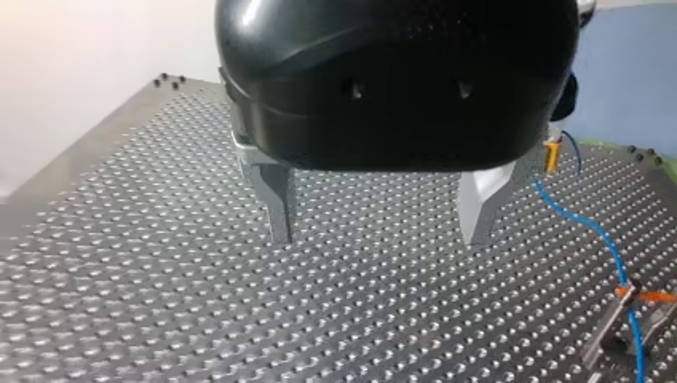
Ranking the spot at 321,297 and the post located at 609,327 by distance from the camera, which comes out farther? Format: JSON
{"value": "spot at 321,297"}
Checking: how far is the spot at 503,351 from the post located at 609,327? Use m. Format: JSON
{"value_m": 0.162}
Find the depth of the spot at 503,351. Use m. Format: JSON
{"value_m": 0.418}
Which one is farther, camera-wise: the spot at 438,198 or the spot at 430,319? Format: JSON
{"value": "spot at 438,198"}
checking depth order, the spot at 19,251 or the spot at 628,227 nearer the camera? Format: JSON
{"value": "spot at 19,251"}
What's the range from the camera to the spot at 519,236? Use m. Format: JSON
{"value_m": 0.556}
